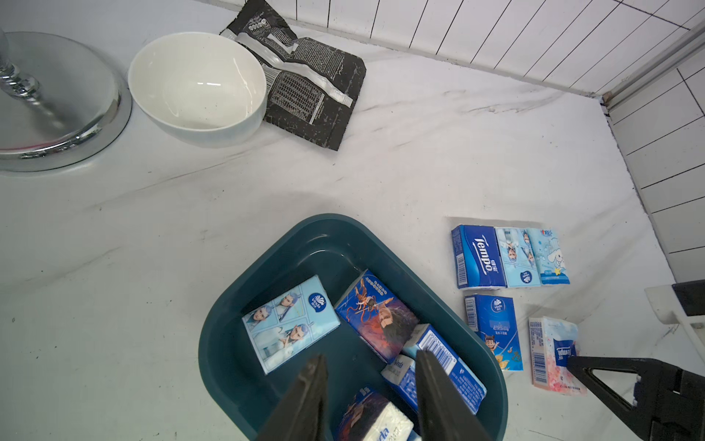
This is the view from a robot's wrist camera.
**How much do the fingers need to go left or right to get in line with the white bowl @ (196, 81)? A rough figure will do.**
Left by 0.19 metres.

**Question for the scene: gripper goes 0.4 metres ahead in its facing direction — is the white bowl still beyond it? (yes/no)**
No.

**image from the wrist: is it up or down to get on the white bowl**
Up.

